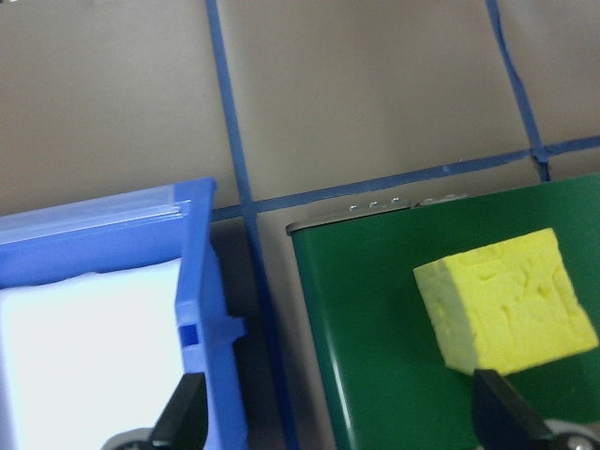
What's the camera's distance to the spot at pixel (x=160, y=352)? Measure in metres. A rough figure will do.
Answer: Roughly 0.30 m from the viewpoint.
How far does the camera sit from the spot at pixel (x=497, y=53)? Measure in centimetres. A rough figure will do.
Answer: Around 37 cm.
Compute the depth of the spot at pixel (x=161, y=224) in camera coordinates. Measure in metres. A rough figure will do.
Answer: Close to 0.28 m.
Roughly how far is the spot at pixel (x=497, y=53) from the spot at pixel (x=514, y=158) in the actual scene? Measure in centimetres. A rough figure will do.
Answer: Roughly 9 cm in a straight line.
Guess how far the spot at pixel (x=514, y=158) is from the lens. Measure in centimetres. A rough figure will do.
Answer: The spot at pixel (x=514, y=158) sits about 35 cm away.
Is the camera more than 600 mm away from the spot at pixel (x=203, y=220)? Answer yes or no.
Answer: No
